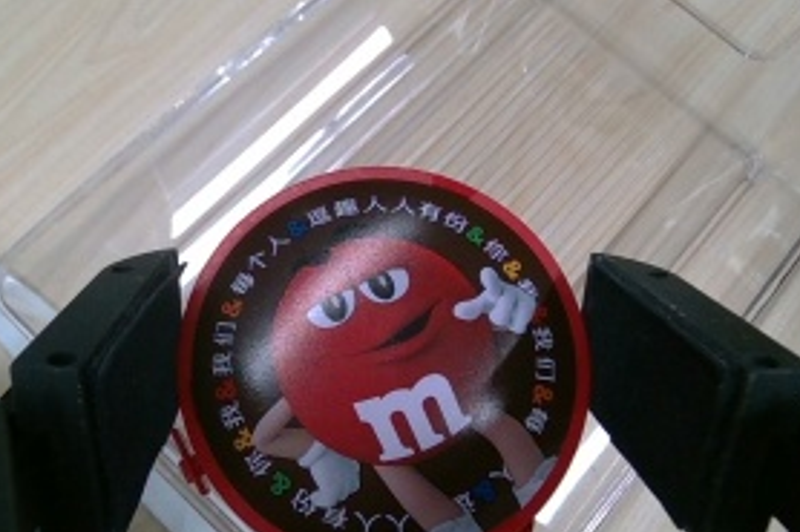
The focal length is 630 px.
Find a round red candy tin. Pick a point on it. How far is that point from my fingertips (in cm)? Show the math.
Where the fingertips would meet: pixel (395, 337), depth ≈ 11.4 cm
Round red candy tin: pixel (381, 352), depth ≈ 9.0 cm
Forward = object depth − fingertip depth = 9.0 − 11.4 = -2.4 cm
Right of the fingertips ≈ -0.4 cm
Down from the fingertips ≈ 0.1 cm
Total distance = √(forward² + right² + down²) = √((-2.4)² + (-0.4)² + 0.1²) = 2.4 cm
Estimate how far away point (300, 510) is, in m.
0.087
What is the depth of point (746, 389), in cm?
7.0
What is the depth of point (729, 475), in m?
0.073
